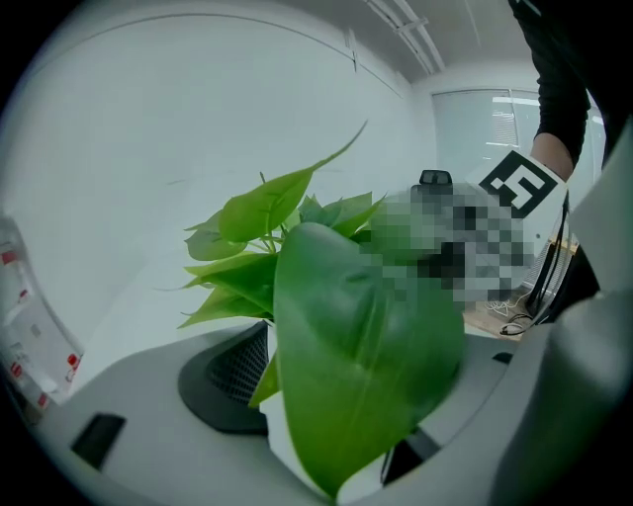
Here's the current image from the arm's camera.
Identify the one closer to the camera: the point at [437, 160] or the point at [213, 180]. -> the point at [213, 180]
Identify the one closer to the camera: the point at [309, 143] or the point at [246, 139]. -> the point at [246, 139]
Identify the one closer to the camera: the point at [310, 121] or the point at [179, 238]. -> the point at [179, 238]
please estimate depth for the point at [202, 172] -> 0.519 meters
I want to know how far the point at [246, 139] is from the point at [437, 160]. -> 2.386 meters
